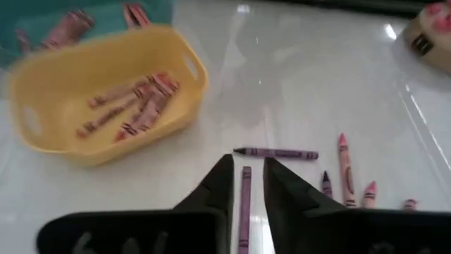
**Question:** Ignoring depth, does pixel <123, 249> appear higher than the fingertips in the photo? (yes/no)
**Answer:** No

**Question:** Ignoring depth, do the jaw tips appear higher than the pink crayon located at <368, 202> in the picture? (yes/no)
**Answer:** Yes

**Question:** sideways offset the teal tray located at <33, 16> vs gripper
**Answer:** Left: 259 mm

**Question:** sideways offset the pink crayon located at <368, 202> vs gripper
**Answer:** Right: 134 mm

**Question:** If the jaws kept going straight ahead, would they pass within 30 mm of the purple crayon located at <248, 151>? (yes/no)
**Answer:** No

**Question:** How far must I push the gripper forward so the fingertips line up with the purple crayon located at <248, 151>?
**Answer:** 125 mm

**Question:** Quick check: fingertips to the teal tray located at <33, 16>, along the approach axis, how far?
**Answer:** 223 mm

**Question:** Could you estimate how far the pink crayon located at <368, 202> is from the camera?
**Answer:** 230 mm

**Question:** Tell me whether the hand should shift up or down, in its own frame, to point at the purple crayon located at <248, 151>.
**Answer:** Down

